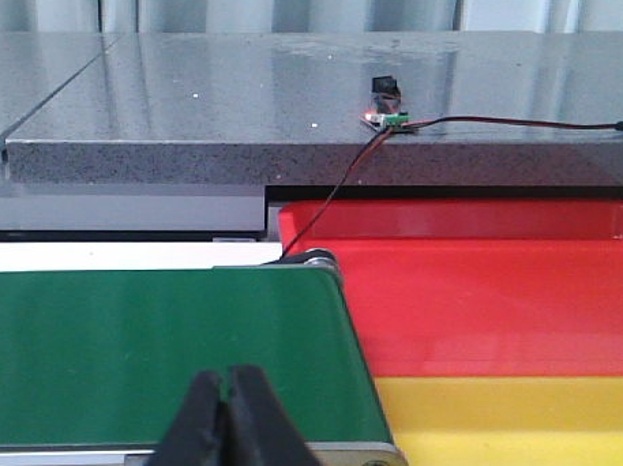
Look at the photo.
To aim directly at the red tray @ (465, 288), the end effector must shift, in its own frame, down.
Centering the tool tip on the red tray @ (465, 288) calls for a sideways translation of 181 millimeters right.
